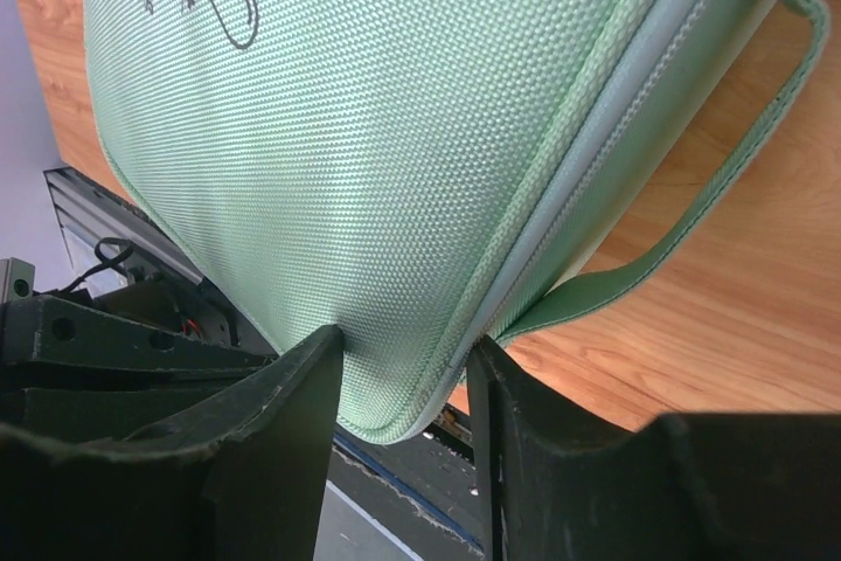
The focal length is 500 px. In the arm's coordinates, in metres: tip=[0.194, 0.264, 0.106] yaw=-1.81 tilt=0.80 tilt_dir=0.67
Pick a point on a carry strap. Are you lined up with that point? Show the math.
Carry strap: at (590, 291)
Going straight down, the gripper lands at: (402, 338)
Offset right in the picture ≈ 0.035 m
Offset up in the picture ≈ 0.005 m
Picture right, in the arm's axes = (cos(yaw), sin(yaw)) = (cos(-1.81), sin(-1.81)) = (-0.237, -0.972)
Picture up, in the arm's axes = (-sin(yaw), cos(yaw)) = (0.972, -0.237)
Move = offset right * picture right + offset up * picture up = 0.035 * (-0.237, -0.972) + 0.005 * (0.972, -0.237) = (-0.003, -0.035) m
Goal = tip + move = (0.194, 0.264) + (-0.003, -0.035) = (0.191, 0.229) m
Length of the move = sqrt((-0.003)^2 + (-0.035)^2) = 0.035 m
Lined up (within 0.02 m)? 0.035 >= 0.02, so no
